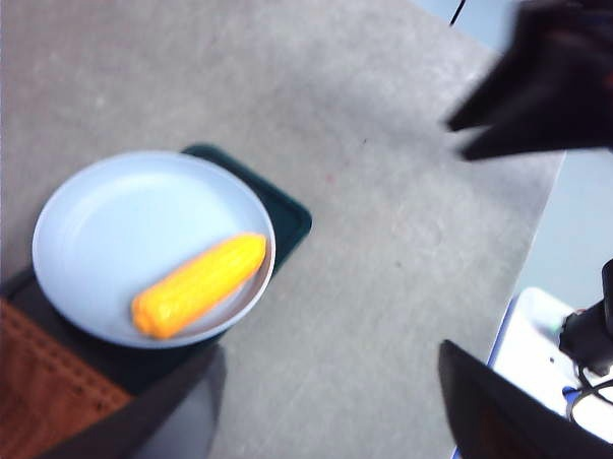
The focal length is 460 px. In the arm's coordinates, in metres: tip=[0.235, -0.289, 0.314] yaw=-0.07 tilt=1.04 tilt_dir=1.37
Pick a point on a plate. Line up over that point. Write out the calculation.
Plate: pixel (103, 224)
Spot straight below the gripper: below the image
Gap right in the image: about -0.166 m
Gap up in the image: about 0.231 m
Image right, in the arm's axes = (cos(yaw), sin(yaw)) = (cos(-0.07), sin(-0.07)) = (0.998, -0.070)
Image up, in the arm's axes = (-sin(yaw), cos(yaw)) = (0.070, 0.998)
Move = gap right * image right + gap up * image up = -0.166 * (0.998, -0.070) + 0.231 * (0.070, 0.998) = (-0.149, 0.242) m
Goal = tip + move = (0.235, -0.289) + (-0.149, 0.242) = (0.086, -0.047) m
Distance to move = sqrt((-0.149)^2 + 0.242^2) = 0.284 m
Lined up before moving (within 0.02 m)? 0.284 >= 0.02, so no
